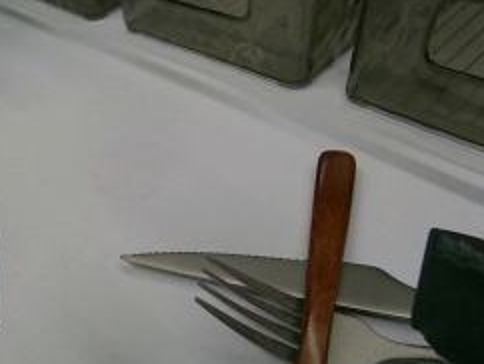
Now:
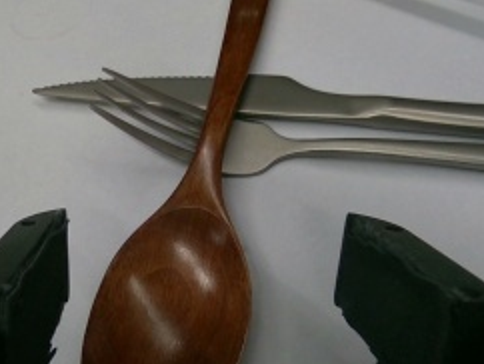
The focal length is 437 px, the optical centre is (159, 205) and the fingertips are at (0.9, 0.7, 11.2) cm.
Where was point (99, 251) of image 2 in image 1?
out of view
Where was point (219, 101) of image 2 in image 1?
[318, 295]
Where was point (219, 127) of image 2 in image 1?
[322, 326]
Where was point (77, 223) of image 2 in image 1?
out of view
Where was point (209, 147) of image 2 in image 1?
[316, 350]
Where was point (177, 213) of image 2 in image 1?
out of view
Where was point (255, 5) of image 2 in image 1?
[341, 190]
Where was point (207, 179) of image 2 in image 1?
out of view
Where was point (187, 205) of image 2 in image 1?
out of view
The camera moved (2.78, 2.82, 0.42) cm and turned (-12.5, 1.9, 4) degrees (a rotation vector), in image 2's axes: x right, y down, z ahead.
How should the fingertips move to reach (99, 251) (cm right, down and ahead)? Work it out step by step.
In image 1: out of view, so can't triangulate
Depth by eye ≈ 13.5 cm
Right of the camera = (x - centre x) · depth / focal length = (99 - 159) · 13.5 / 437 = -1.9 cm
Down from the camera = (y - centre y) · depth / focal length = (251 - 205) · 13.5 / 437 = 1.4 cm
From the fingertips = (right, down, depth) - fingertips = (-1.9, 1.4, 13.5) - (0.9, 0.7, 11.2) = (-2.8, 0.7, 2.3) cm
Between the fingers? no
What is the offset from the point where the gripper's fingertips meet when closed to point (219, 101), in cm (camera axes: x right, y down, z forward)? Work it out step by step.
In image 1: (318, 295)
Lens distortion: small
Corrected for the turn = (318, 295) rotated by (12.5, -1.9, -4) degrees = (302, 188)
Shift in y = 188 - 101 = 87 px
Pixels from centre = 188 - 205 = -17 px
Depth = (focal length · move down - pixels from centre · move ahead) / shift = (437 · 2.82 - (-17) · 0.42) / 87 = (1232.34 - (-7.14)) / 87 = 1239.48 / 87 = 14.2 cm
Right of the camera = (x - centre x) · depth / focal length = (219 - 159) · 14.2 / 437 = 1.9 cm
Down from the camera = (y - centre y) · depth / focal length = (101 - 205) · 14.2 / 437 = -3.4 cm
From the fingertips = (right, down, depth) - fingertips = (1.9, -3.4, 14.2) - (0.9, 0.7, 11.2) = (1.0, -4.1, 3.0) cm
Between the fingers? no
